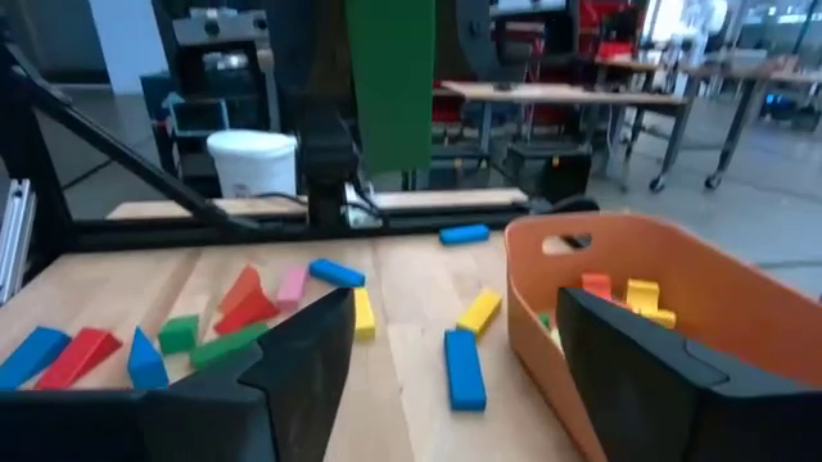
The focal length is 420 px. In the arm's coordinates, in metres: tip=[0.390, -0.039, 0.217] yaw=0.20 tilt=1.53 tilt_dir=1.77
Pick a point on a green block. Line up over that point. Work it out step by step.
Green block: pixel (391, 77)
Going straight down, the gripper lands: below the image
Error right in the image ≈ -0.018 m
Error up in the image ≈ 0.043 m
Image right, in the arm's axes = (cos(yaw), sin(yaw)) = (cos(0.20), sin(0.20)) = (0.980, 0.199)
Image up, in the arm's axes = (-sin(yaw), cos(yaw)) = (-0.199, 0.980)
Move = error right × image right + error up × image up = -0.018 × (0.980, 0.199) + 0.043 × (-0.199, 0.980) = (-0.026, 0.039) m
New position = tip + move = (0.390, -0.039) + (-0.026, 0.039) = (0.364, 0.000) m
Length of the move = √((-0.026)² + 0.039²) = 0.047 m
Lined up before moving (within 0.02 m)? 0.047 ≥ 0.02, so no
